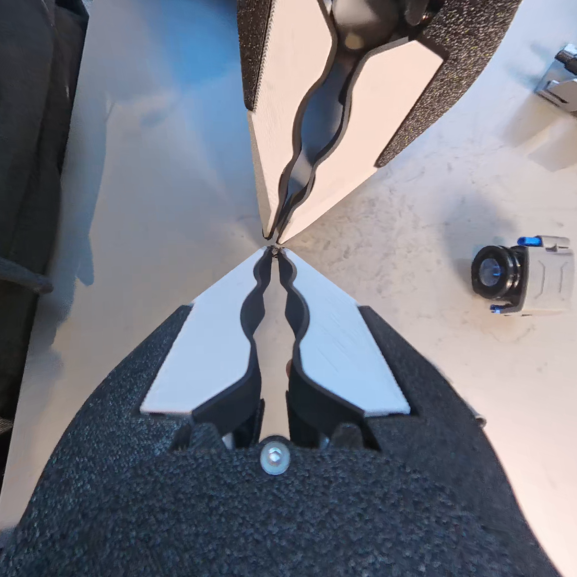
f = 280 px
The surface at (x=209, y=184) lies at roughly 177 millimetres from the camera.
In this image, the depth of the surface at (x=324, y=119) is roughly 176 millimetres.
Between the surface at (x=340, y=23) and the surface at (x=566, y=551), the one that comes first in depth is the surface at (x=340, y=23).
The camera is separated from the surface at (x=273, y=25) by 96 millimetres.
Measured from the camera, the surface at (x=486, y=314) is 176 millimetres away.
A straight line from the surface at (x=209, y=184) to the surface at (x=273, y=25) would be 97 millimetres long.
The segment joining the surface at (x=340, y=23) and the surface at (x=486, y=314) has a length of 172 millimetres.
